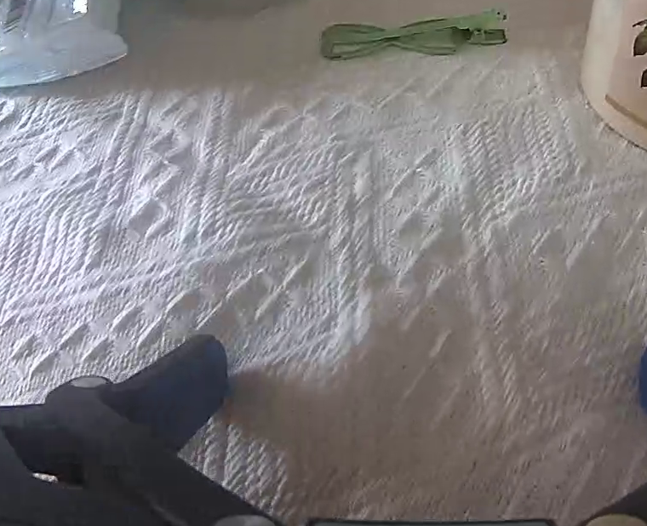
The camera is separated from point (171, 196) by 20.0 centimeters.
The image puts point (111, 212) at a depth of 20.0 centimeters.
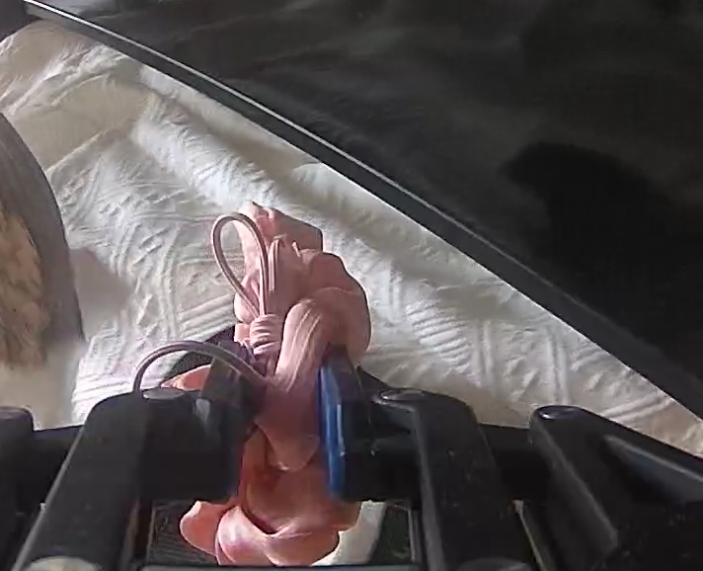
The camera is separated from point (526, 282) by 35.2 centimeters.
The image puts point (283, 446) at a depth of 12.3 centimeters.
